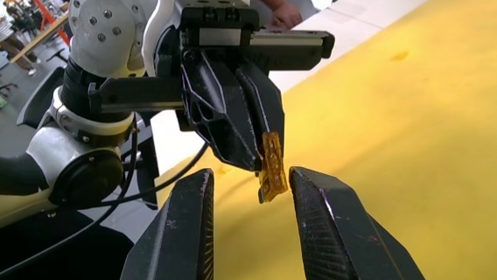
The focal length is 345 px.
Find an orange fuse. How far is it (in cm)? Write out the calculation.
Pixel: (272, 165)
Endpoints: (273, 131), (273, 199)
Size in the image = 199 - 131 = 68 px
Real size ~ 2.1 cm
Distance = focal length * real size / size in the image = 345 * 2.1 / 68 = 10.7 cm
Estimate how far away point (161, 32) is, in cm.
18.7
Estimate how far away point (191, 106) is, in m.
0.146
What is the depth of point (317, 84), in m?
0.466
